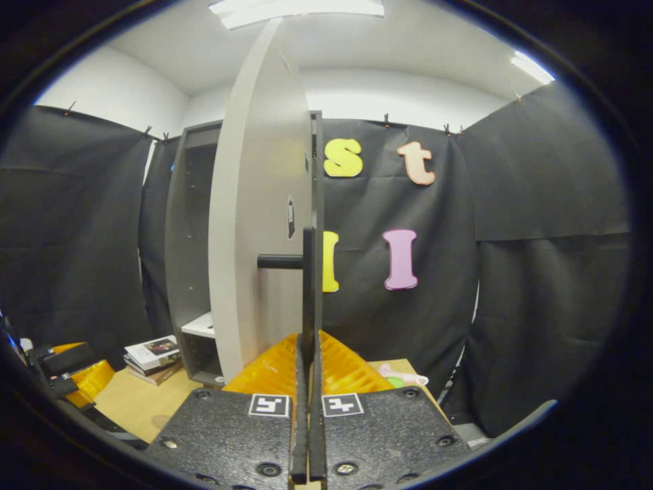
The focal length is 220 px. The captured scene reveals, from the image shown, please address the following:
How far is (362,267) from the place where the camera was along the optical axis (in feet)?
3.340

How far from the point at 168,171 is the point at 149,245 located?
1.548 ft

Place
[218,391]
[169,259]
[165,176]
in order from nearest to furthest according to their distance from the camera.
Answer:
[218,391] → [169,259] → [165,176]

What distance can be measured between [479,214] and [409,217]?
44.5 centimetres

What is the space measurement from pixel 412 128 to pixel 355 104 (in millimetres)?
399

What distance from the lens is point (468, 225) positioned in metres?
1.016

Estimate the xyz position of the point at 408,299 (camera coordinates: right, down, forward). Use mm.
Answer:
(409, 297, 1008)

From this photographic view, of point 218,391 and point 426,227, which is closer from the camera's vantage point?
point 218,391

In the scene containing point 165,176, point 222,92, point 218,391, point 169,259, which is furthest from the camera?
point 222,92

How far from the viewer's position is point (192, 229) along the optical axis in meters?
0.462

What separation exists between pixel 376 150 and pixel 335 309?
938mm

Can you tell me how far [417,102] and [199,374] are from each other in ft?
6.130

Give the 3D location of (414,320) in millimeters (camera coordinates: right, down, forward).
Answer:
(458, 431, 1004)

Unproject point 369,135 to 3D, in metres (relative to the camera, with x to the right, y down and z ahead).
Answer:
(0.245, -0.675, 1.050)

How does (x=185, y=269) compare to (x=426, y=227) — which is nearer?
(x=185, y=269)

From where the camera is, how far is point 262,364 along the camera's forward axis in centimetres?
9.5

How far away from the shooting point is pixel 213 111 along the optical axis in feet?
4.009

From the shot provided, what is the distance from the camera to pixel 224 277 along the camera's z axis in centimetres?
10.4

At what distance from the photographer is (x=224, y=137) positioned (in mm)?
105

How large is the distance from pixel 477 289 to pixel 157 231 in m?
1.771

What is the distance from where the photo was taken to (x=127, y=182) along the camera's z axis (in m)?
0.725

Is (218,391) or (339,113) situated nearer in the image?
(218,391)

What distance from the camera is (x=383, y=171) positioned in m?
1.038
